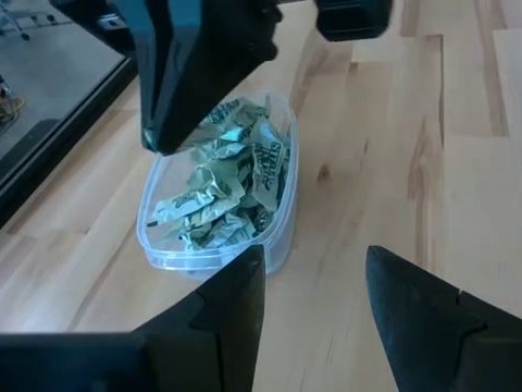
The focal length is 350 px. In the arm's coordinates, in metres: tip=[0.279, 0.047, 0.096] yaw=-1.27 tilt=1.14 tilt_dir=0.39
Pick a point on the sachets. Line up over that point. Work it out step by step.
Sachets: pixel (224, 173)
Where the gripper would land: (341, 370)
Error right in the image ≈ -0.057 m
Error up in the image ≈ 0.103 m
Image right, in the arm's axes = (cos(yaw), sin(yaw)) = (cos(-1.27), sin(-1.27)) = (0.296, -0.955)
Image up, in the arm's axes = (-sin(yaw), cos(yaw)) = (0.955, 0.296)
Move = error right * image right + error up * image up = -0.057 * (0.296, -0.955) + 0.103 * (0.955, 0.296) = (0.081, 0.085) m
Target = tip + move = (0.279, 0.047) + (0.081, 0.085) = (0.360, 0.132) m
Length of the move = sqrt(0.081^2 + 0.085^2) = 0.117 m
Lined up already (within 0.02 m)? 0.117 >= 0.02, so no
